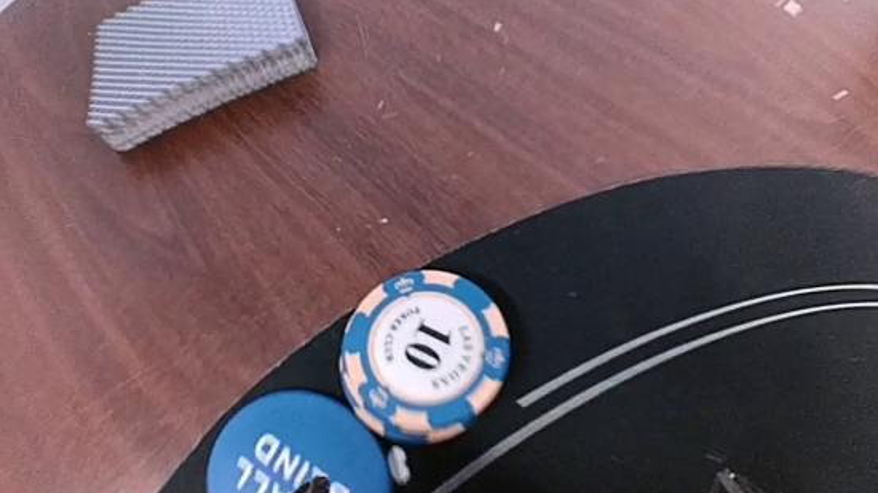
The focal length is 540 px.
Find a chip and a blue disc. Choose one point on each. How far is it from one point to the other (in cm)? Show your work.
Chip: at (425, 343), depth ≈ 12.6 cm
Blue disc: at (291, 436), depth ≈ 11.9 cm
Gap across the image ≈ 4.1 cm
Depth gap = 12.6 − 11.9 = 0.7 cm
Total distance = √(gap across the image² + depth gap²) = √(4.1² + 0.7²) = 4.2 cm
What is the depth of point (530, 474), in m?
0.123
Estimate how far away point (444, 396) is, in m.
0.121
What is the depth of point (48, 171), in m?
0.158
